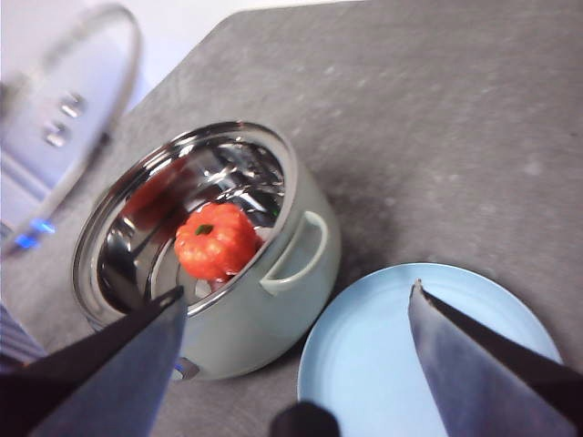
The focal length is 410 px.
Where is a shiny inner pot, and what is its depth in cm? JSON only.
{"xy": [219, 168], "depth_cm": 46.4}
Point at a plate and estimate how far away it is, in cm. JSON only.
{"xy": [361, 370], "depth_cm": 36.3}
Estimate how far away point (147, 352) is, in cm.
10.0
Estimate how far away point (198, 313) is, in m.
0.303
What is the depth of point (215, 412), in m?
0.398
